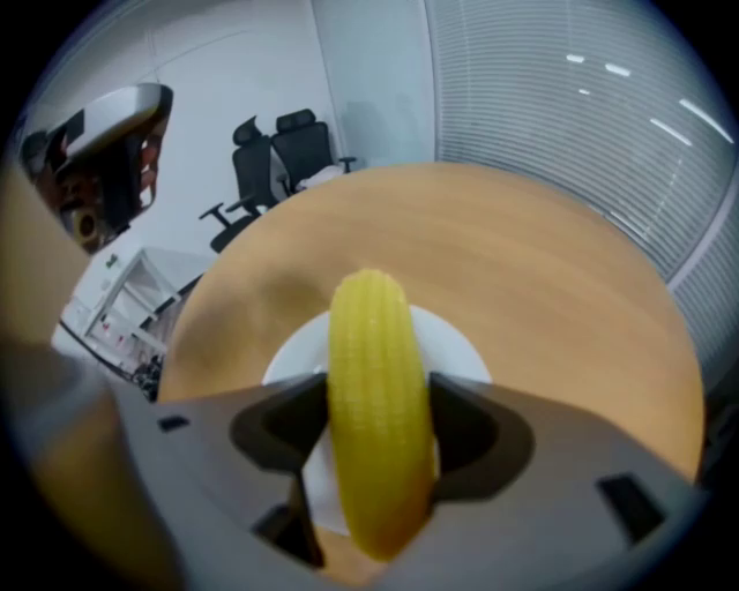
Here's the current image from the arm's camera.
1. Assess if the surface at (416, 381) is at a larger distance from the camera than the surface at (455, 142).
Nope
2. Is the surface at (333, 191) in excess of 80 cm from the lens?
Nope
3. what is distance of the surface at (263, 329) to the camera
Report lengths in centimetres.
15.1 cm
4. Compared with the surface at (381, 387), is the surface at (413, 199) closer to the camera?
Nope
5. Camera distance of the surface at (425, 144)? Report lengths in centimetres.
72.3 cm
